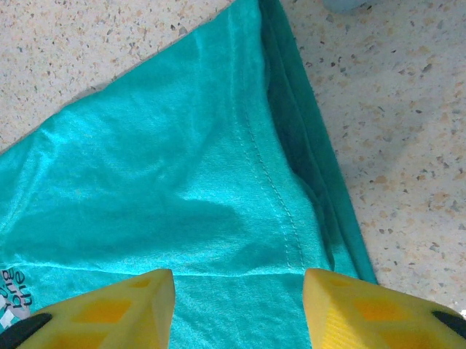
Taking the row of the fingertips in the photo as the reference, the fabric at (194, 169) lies above it.
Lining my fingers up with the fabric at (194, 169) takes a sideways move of 2cm to the left.
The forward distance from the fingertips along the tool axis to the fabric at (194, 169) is 6cm.
